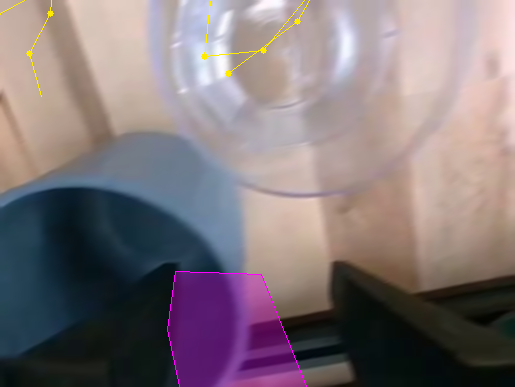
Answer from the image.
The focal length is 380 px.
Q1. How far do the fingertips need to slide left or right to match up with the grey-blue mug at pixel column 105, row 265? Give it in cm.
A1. 6.8 left

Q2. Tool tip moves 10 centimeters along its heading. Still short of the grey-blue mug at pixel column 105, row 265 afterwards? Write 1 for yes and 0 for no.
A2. 0

